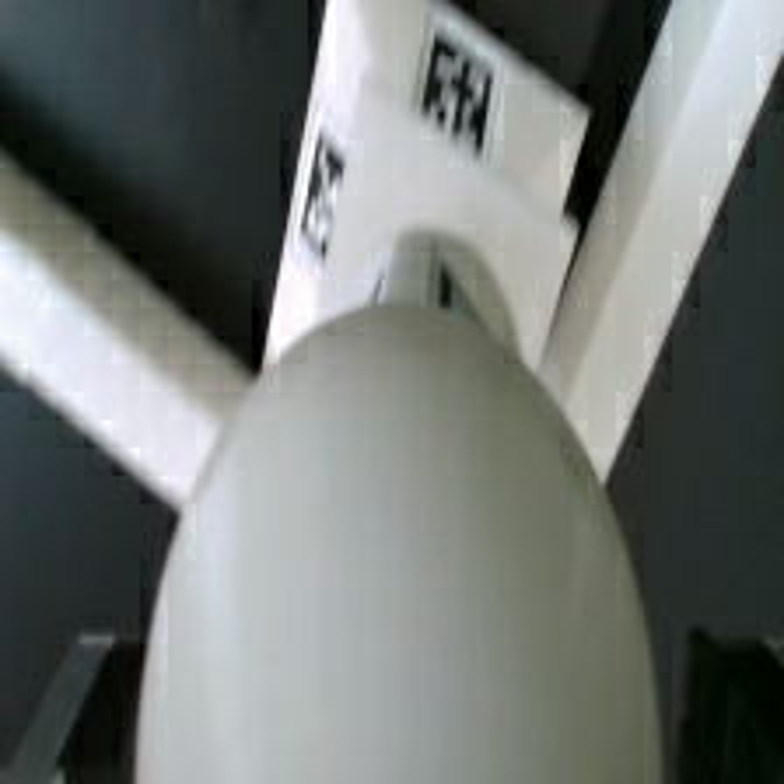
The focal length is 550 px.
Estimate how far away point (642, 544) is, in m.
0.224
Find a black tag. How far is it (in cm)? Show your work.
Position in the image: (460, 89)
Endpoints: (424, 87), (486, 97)
Size in the image = √((486 − 424)² + (97 − 87)²) = 63 px
Real size ≈ 1.9 cm
Distance = focal length × real size ÷ size in the image = 550 × 1.9 ÷ 63 = 16.6 cm
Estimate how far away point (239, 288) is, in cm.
19.9
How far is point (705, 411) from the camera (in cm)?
21.5
